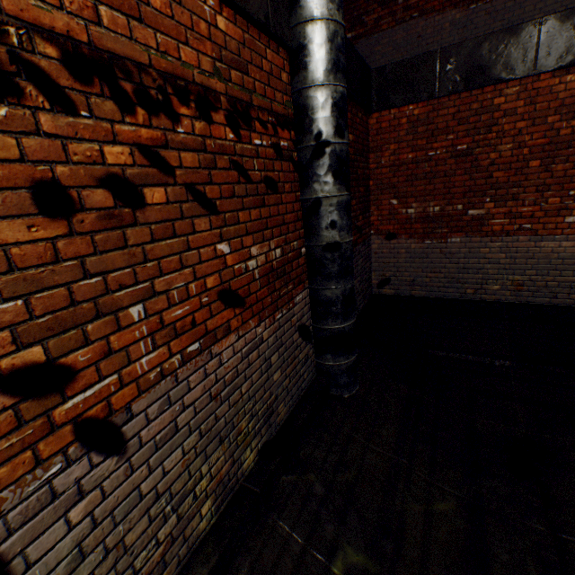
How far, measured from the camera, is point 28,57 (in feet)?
3.61

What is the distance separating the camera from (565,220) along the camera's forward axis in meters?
4.56

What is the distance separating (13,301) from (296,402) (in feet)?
9.19

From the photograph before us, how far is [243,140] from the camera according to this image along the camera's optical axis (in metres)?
2.24

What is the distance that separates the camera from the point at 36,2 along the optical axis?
1.11 metres

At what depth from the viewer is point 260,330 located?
2602 mm

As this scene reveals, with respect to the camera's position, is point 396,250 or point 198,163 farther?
point 396,250

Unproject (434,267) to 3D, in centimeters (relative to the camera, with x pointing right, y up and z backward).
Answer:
(290, 40, -568)

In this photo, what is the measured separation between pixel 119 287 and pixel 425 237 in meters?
5.53

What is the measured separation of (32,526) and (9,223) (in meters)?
1.24

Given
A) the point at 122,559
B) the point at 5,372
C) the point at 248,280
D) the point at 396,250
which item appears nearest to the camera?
the point at 5,372

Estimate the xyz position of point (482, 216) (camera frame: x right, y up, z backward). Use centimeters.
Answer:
(344, 124, -506)

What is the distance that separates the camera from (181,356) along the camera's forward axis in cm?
183

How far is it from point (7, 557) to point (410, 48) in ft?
30.6

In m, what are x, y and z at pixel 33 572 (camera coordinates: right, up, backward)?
(-1.06, -1.20, -1.21)

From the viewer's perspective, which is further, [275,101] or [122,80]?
[275,101]

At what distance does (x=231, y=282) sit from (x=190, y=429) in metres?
1.05

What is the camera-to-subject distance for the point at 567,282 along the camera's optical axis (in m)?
4.79

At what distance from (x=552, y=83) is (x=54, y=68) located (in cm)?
602

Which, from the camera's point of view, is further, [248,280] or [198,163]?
[248,280]

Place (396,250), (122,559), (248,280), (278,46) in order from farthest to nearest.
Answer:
(396,250) > (278,46) > (248,280) > (122,559)

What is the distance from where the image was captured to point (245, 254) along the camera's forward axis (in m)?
2.35

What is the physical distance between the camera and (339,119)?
283 centimetres
